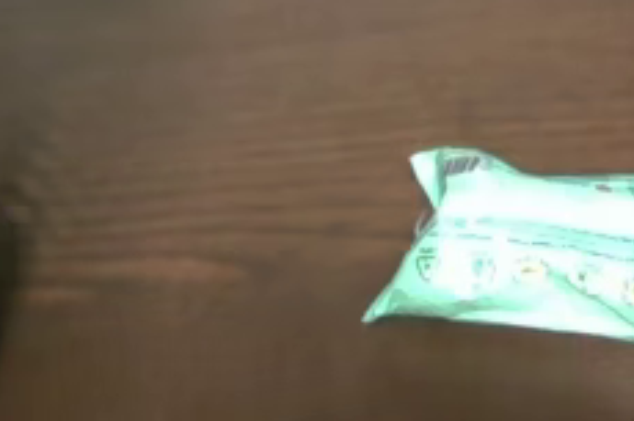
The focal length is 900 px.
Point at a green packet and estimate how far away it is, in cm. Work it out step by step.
Position in the image: (566, 254)
Opposite edges: (544, 327), (557, 176)
Size in pixels = √((557 - 544)² + (327 - 176)²) = 152 px
Actual size ≈ 5.7 cm
Depth = focal length · actual size / size in pixels = 900 · 5.7 / 152 = 33.8 cm
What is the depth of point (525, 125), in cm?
39.4
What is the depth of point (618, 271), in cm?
31.7
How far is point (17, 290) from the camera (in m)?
0.35
